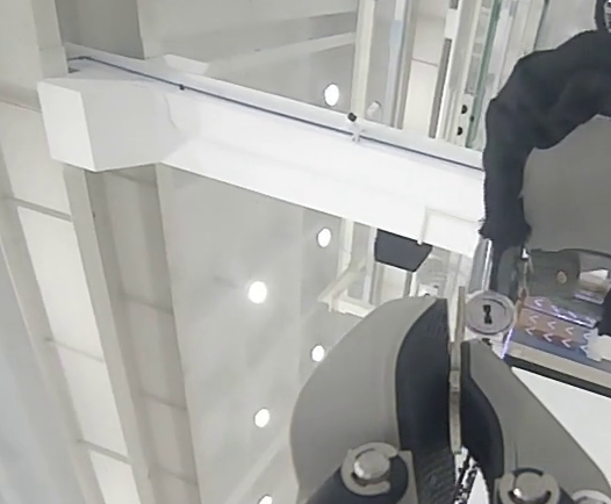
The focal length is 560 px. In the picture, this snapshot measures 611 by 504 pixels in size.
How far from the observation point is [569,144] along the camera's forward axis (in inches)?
7.28

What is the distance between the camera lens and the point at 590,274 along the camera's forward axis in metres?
0.18

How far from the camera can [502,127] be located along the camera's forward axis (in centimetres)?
18.4

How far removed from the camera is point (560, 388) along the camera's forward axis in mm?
3331

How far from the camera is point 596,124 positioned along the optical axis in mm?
182

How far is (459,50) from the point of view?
547.5cm

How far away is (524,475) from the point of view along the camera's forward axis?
0.256 feet

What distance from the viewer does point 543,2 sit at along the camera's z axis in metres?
5.16
